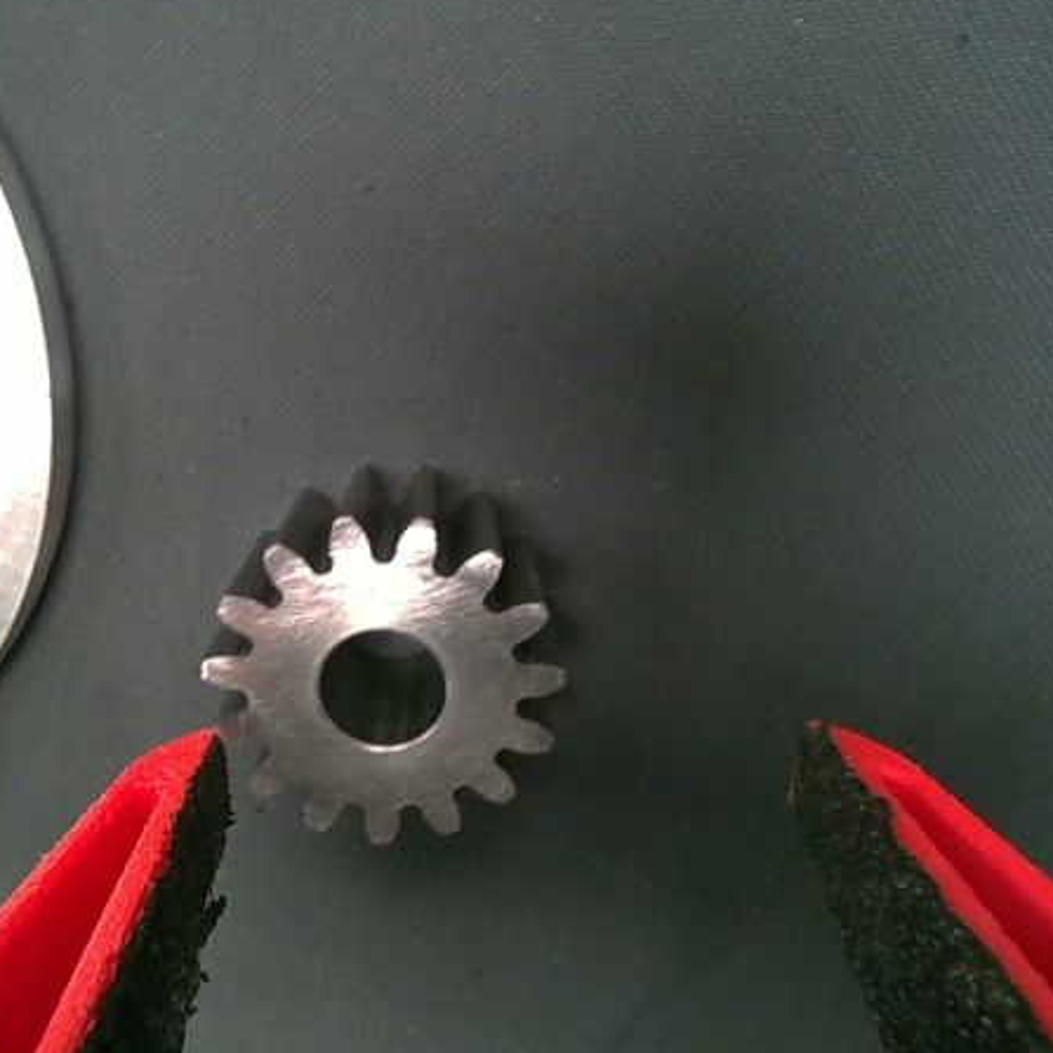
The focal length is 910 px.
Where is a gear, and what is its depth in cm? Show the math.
Position in the image: (375, 672)
Endpoints: (323, 497), (444, 832)
Size in pixels = sqrt((444 - 323)^2 + (832 - 497)^2) = 356 px
Real size: about 4.6 cm
Depth = focal length * real size / size in pixels = 910 * 4.6 / 356 = 11.8 cm
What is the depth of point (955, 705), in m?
0.13
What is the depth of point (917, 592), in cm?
12.6
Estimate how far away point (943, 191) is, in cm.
11.0
